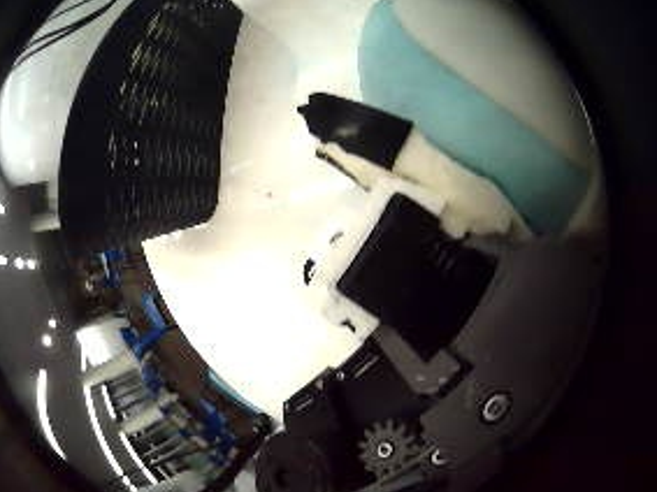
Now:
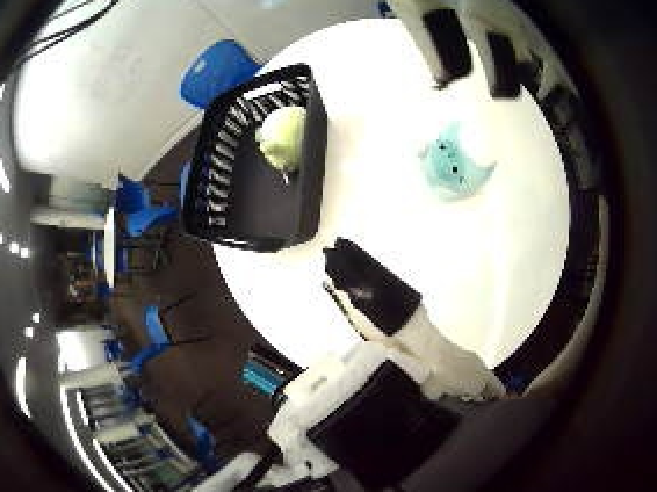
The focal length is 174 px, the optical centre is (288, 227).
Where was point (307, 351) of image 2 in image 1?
[245, 383]
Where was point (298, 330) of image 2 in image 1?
[228, 357]
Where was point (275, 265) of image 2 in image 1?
[184, 262]
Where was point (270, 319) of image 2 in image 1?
[197, 333]
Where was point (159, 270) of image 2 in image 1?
hidden
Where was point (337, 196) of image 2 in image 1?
[247, 123]
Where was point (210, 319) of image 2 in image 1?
hidden
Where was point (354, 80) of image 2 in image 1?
out of view
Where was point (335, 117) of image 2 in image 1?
[254, 9]
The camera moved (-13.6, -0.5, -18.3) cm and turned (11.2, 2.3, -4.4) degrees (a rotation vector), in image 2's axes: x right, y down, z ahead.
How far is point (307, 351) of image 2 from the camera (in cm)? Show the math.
In image 1: (245, 383)
Lens distortion: too large to triangulate
Depth by eye ≈ 33.6 cm
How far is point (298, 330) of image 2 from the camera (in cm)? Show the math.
In image 1: (228, 357)
Lens distortion: too large to triangulate
Depth by eye ≈ 35.2 cm
